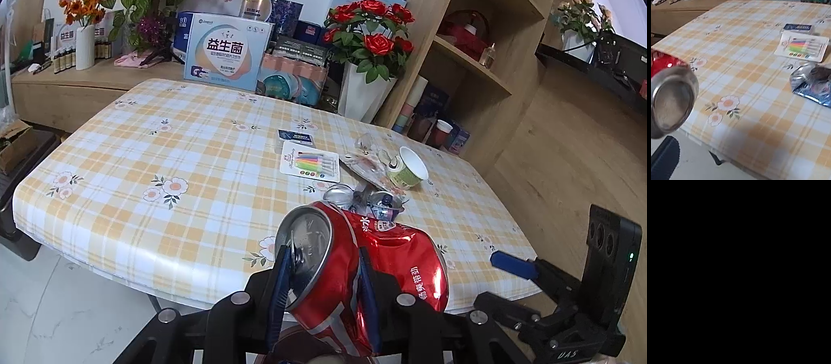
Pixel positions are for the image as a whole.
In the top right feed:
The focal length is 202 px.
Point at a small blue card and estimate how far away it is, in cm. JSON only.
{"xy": [797, 26], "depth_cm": 47.2}
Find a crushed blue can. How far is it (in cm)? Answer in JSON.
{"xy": [828, 85], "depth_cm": 30.8}
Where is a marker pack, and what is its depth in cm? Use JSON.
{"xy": [803, 43], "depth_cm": 41.4}
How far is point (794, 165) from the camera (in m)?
0.239
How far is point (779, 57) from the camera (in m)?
0.426
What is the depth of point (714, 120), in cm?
31.9
